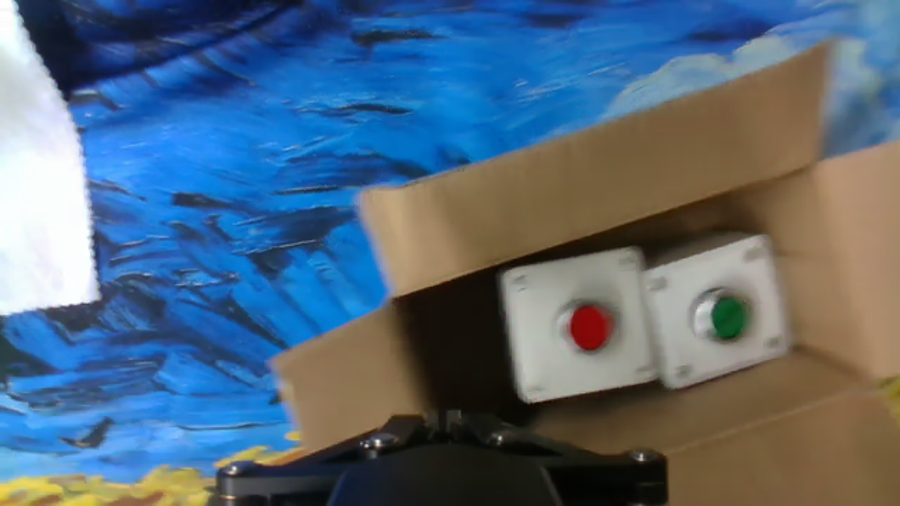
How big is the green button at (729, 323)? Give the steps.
Physical size: about 2.4 cm
Endpoints: (729, 297), (729, 340)
Apparent size = 340 - 297 = 43 px
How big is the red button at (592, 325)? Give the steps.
Physical size: about 2.3 cm
Endpoints: (592, 307), (592, 350)
Apparent size = 350 - 307 = 43 px
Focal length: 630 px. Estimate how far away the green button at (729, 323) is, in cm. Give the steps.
Distance = focal length * physical size / apparent size = 630 * 2.4 / 43 = 35.2 cm
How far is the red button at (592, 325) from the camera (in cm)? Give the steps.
Distance = focal length * physical size / apparent size = 630 * 2.3 / 43 = 33.7 cm
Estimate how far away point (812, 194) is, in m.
0.301
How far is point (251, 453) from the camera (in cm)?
43.5
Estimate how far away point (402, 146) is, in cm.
43.0
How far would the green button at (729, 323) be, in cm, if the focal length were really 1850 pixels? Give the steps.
Distance = focal length * physical size / apparent size = 1850 * 2.4 / 43 = 103.3 cm
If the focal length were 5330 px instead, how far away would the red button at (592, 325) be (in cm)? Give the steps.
Distance = focal length * physical size / apparent size = 5330 * 2.3 / 43 = 285.1 cm
